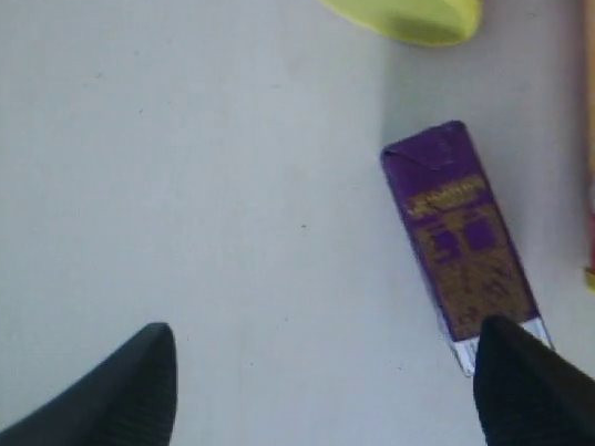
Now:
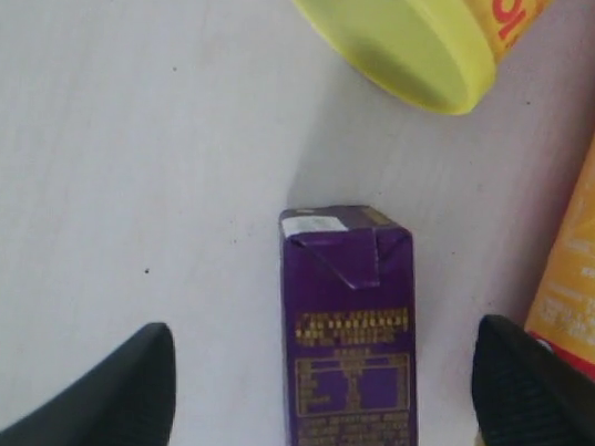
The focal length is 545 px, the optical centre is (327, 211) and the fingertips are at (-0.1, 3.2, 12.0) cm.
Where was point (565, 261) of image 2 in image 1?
out of view
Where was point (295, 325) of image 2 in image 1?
[406, 207]
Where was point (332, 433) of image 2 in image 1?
[458, 275]
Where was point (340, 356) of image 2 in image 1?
[444, 219]
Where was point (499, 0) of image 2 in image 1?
out of view
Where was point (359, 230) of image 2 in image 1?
[427, 131]
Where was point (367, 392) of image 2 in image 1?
[471, 239]
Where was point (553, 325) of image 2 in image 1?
out of view
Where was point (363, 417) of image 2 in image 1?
[476, 258]
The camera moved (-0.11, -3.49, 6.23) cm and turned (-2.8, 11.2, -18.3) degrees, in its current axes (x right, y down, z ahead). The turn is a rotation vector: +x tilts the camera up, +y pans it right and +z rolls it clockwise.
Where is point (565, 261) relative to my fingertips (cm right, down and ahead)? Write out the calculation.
Same point in image 1: out of view, so can't triangulate
Depth by eye: about 15.4 cm
Right of the camera = (x - centre x) * depth / focal length = (565 - 327) * 15.4 / 545 = 6.7 cm
Down from the camera = (y - centre y) * depth / focal length = (261 - 211) * 15.4 / 545 = 1.4 cm
From the fingertips = (right, down, depth) - fingertips = (6.7, 1.4, 15.4) - (-0.1, 3.2, 12.0) = (6.8, -1.8, 3.4) cm
Between the fingers? no
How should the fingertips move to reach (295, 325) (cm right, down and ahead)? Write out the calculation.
Same point in image 1: (406, 207)
Lens distortion: small
With the camera's turn undone = (406, 207) rotated by (2.8, -11.2, 18.3) degrees = (302, 189)
Disparity in y = 189 - 325 = -136 px
Pixels from centre = 189 - 211 = -22 px
Depth = (focal length * move down - pixels from centre * move ahead) / disparity = (545 * (-3.49) - (-22) * 6.23) / (-136) = (-1902.05 - (-137.06)) / (-136) = -1764.99 / (-136) = 13.0 cm
Right of the camera = (x - centre x) * depth / focal length = (295 - 327) * 13.0 / 545 = -0.8 cm
Down from the camera = (y - centre y) * depth / focal length = (325 - 211) * 13.0 / 545 = 2.7 cm
From the fingertips = (right, down, depth) - fingertips = (-0.8, 2.7, 13.0) - (-0.1, 3.2, 12.0) = (-0.7, -0.5, 1.0) cm
Between the fingers? maybe
